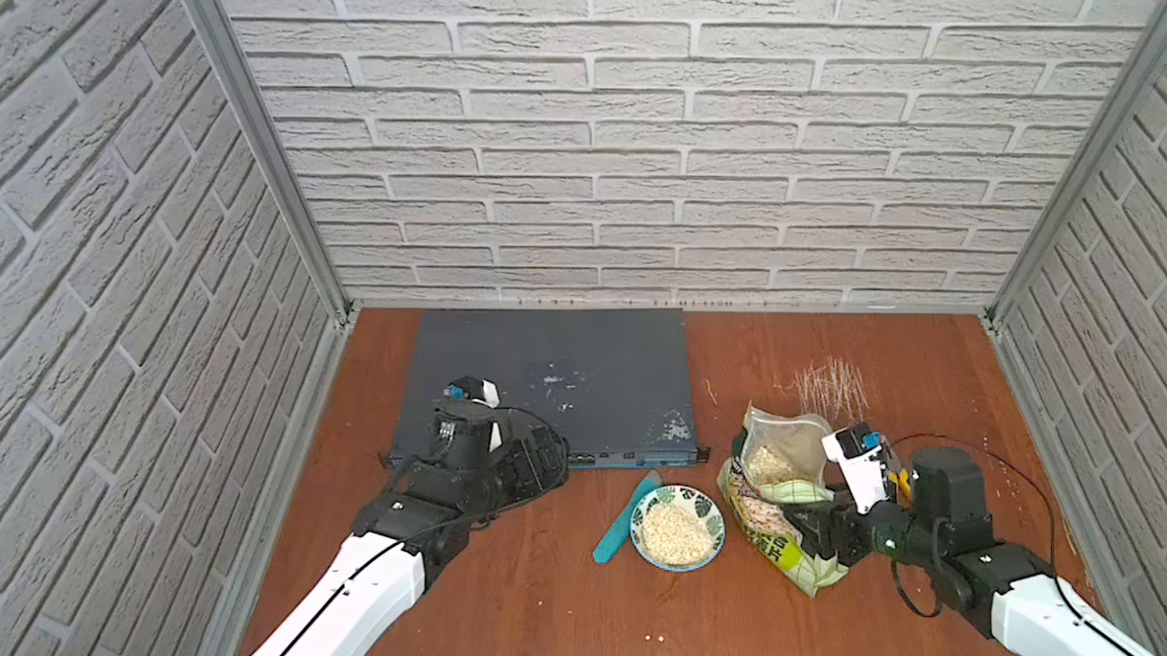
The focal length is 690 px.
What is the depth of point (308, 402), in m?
1.153
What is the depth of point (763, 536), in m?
0.900
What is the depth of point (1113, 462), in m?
0.983
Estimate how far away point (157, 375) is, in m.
0.799
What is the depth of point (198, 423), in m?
0.877
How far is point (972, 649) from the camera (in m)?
0.867
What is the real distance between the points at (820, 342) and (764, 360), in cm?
11.1
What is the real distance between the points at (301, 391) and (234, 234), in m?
0.304
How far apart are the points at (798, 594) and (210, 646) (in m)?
0.771
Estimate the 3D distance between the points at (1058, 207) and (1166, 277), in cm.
23.7
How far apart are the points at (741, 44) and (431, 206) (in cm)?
53.5
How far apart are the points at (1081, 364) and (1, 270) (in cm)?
131.1
